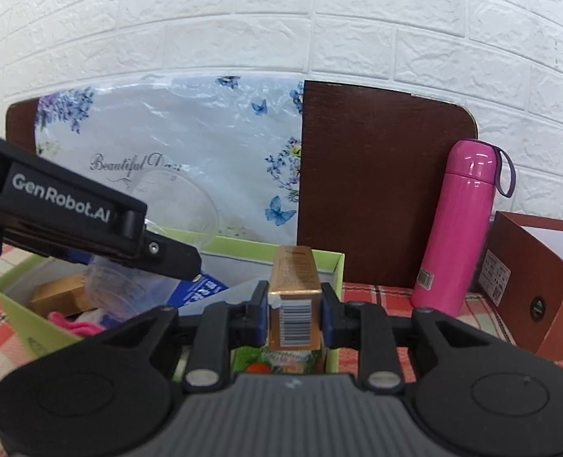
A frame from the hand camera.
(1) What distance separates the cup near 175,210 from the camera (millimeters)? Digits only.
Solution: 412
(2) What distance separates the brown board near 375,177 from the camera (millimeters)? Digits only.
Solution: 348
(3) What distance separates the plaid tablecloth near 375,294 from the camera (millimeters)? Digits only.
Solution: 359
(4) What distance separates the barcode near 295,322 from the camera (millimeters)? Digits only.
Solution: 121
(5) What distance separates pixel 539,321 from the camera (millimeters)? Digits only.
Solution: 217
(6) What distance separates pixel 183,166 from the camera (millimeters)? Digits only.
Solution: 387
